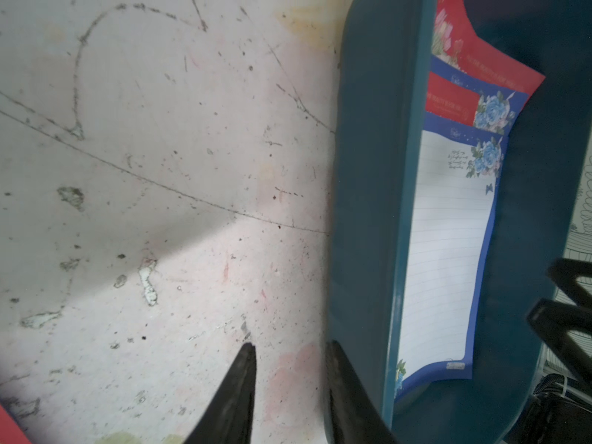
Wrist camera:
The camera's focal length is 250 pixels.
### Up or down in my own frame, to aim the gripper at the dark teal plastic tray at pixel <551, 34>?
up

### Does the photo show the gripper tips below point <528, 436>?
Nope

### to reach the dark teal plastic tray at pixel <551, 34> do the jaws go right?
Yep

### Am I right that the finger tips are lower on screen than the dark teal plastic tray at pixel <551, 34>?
Yep

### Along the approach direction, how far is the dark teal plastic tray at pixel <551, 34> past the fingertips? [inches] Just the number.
7.3

